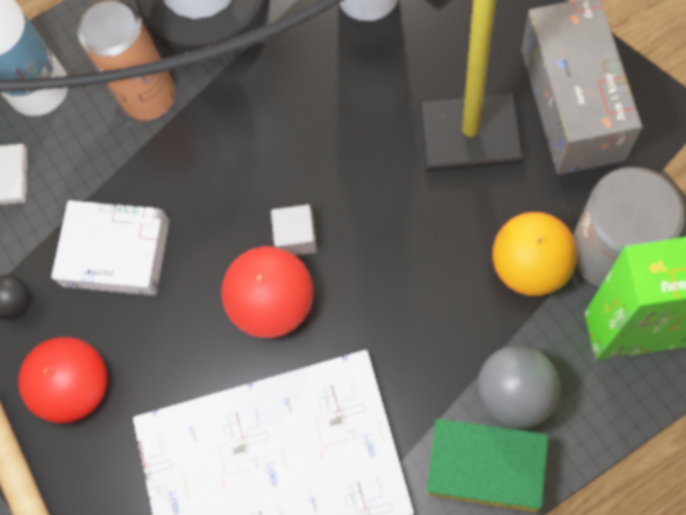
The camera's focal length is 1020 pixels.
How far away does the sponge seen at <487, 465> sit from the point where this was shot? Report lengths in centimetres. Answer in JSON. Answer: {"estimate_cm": 81.6}
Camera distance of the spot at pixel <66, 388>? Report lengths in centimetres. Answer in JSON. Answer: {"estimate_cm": 83.0}
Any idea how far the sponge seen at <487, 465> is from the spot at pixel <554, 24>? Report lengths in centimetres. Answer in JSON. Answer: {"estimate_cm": 38.3}
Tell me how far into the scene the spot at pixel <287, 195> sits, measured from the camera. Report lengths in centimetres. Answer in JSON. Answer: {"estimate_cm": 93.2}
